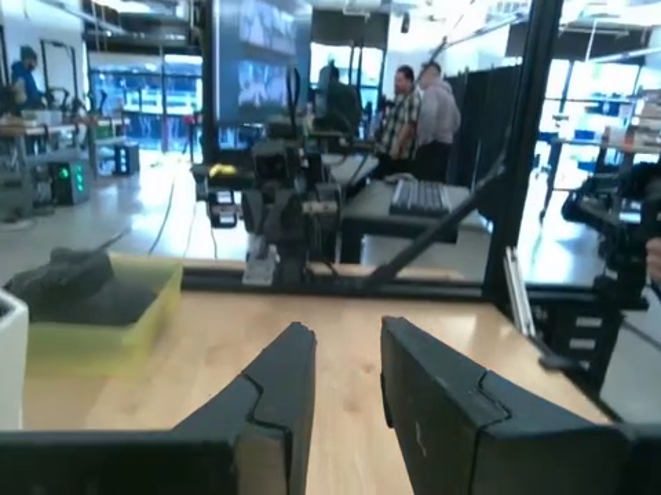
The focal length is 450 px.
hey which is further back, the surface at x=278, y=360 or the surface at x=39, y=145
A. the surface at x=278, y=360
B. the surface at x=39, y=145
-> B.
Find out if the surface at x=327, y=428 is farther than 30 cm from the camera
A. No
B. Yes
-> B.
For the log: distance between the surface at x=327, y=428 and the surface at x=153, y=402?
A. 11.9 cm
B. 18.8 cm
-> B.
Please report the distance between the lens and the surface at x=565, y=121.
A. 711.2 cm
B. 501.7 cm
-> B.
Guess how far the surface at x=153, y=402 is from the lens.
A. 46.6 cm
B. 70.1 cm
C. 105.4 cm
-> A.
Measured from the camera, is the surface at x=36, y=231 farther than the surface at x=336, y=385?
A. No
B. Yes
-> B.
